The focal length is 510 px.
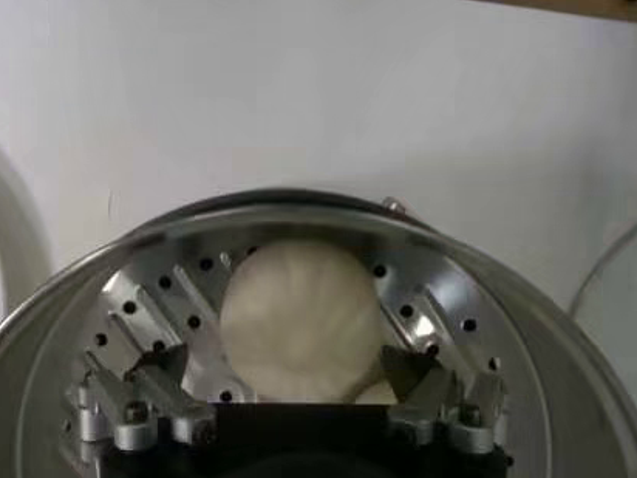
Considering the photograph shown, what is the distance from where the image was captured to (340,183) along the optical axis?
395mm

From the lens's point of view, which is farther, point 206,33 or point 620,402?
point 206,33

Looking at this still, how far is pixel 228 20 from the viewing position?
0.371m

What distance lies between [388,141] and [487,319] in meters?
0.177

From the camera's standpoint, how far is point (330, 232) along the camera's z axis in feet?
0.786

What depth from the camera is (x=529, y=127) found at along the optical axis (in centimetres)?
40.5

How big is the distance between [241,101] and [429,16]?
0.153 metres

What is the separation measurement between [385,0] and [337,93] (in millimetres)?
76

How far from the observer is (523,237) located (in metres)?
0.416

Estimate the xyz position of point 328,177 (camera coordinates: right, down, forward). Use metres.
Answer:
(0.007, -0.048, 0.394)

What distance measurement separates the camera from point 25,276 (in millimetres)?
378

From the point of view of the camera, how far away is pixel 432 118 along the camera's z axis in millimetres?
397

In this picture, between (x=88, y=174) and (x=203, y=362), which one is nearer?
(x=203, y=362)

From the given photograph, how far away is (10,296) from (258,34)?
28.3 cm

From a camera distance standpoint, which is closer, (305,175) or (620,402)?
(620,402)

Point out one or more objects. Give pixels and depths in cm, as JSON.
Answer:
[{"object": "baozi", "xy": [300, 320], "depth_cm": 21.3}]

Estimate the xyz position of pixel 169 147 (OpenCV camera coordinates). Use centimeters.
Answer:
(-11.5, -7.0, 37.7)

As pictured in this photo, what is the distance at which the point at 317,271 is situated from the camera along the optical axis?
23.2 cm
